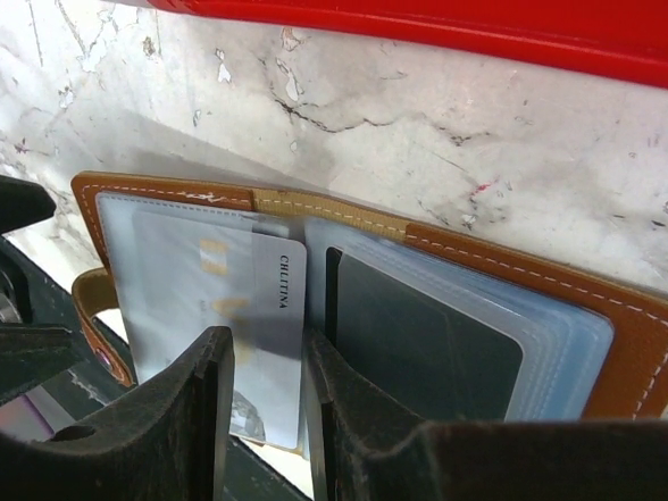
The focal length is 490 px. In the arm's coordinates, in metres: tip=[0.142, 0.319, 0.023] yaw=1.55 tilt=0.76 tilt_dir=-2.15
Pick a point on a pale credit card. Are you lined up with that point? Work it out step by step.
Pale credit card: at (186, 284)
Spot straight below the gripper: (267, 337)
Offset right in the image: about -0.027 m
Offset up in the image: about 0.012 m
Image right, in the arm's axes = (cos(yaw), sin(yaw)) = (cos(1.55), sin(1.55)) = (0.021, 1.000)
Image up, in the arm's axes = (-sin(yaw), cos(yaw)) = (-1.000, 0.021)
Move = offset right * image right + offset up * image up = -0.027 * (0.021, 1.000) + 0.012 * (-1.000, 0.021) = (-0.013, -0.027) m
New position = tip + move = (0.142, 0.319) + (-0.013, -0.027) = (0.129, 0.292) m
Distance to move = sqrt((-0.013)^2 + (-0.027)^2) = 0.030 m
Lined up (within 0.02 m)? 0.030 >= 0.02, so no
